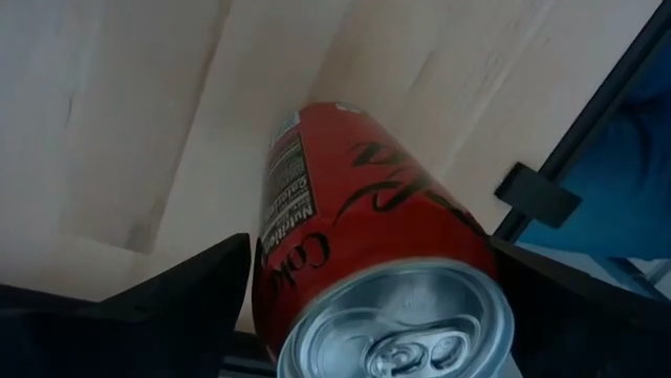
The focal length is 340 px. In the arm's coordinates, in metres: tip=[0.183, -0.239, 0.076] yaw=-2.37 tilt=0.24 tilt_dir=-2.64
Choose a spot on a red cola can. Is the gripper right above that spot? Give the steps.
Red cola can: at (366, 242)
Going straight down, the gripper lands at: (369, 251)
Gap right in the picture ≈ -0.012 m
Gap up in the picture ≈ 0.022 m
Picture right, in the arm's axes = (cos(yaw), sin(yaw)) = (cos(-2.37), sin(-2.37)) = (-0.717, -0.697)
Picture up, in the arm's axes = (-sin(yaw), cos(yaw)) = (0.697, -0.717)
Move = gap right × picture right + gap up × picture up = -0.012 × (-0.717, -0.697) + 0.022 × (0.697, -0.717) = (0.024, -0.007) m
New position = tip + move = (0.183, -0.239) + (0.024, -0.007) = (0.207, -0.246) m
Length of the move = √(0.024² + (-0.007)²) = 0.025 m
Lined up (within 0.02 m)? 0.025 ≥ 0.02, so no
